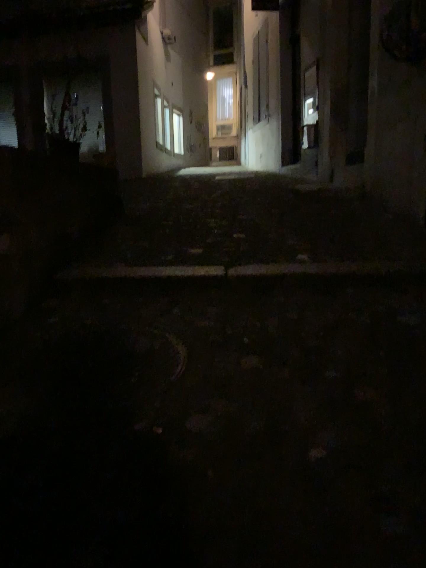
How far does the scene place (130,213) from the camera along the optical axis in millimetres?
4566

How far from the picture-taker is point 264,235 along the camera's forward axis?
3865mm

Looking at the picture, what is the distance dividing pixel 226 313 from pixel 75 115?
2874 millimetres

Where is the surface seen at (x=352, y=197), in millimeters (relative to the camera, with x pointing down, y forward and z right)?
(-840, 4934, 1472)

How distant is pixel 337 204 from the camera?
15.7ft

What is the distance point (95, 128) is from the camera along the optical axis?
14.6 ft

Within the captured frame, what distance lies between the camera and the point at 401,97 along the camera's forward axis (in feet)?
13.5

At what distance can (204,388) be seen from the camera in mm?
1874

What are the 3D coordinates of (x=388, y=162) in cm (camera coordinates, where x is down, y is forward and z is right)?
(-107, 438, 164)

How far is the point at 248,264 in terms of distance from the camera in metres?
3.13

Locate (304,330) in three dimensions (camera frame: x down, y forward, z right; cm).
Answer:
(26, 231, 45)

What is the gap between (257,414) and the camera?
172cm

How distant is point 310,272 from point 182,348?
1183mm

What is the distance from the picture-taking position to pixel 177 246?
11.6 feet
